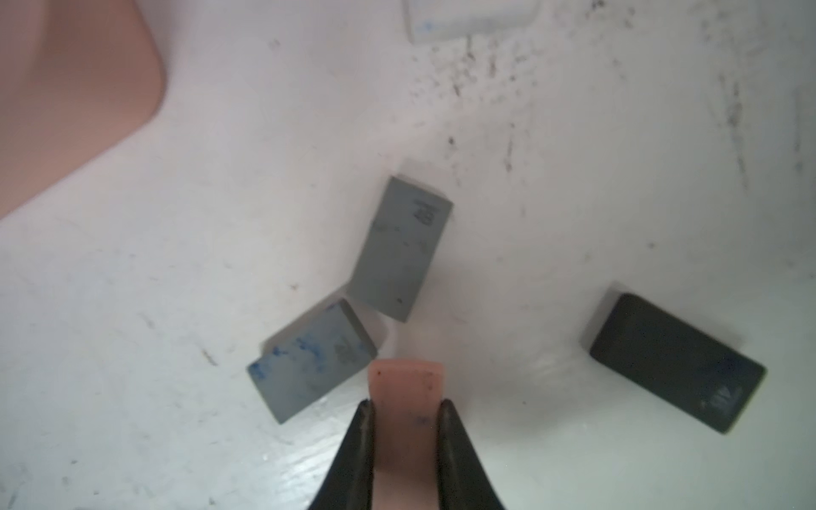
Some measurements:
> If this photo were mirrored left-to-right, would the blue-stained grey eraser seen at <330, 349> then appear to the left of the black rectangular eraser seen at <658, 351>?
No
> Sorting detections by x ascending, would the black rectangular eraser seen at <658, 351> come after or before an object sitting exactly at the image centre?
After
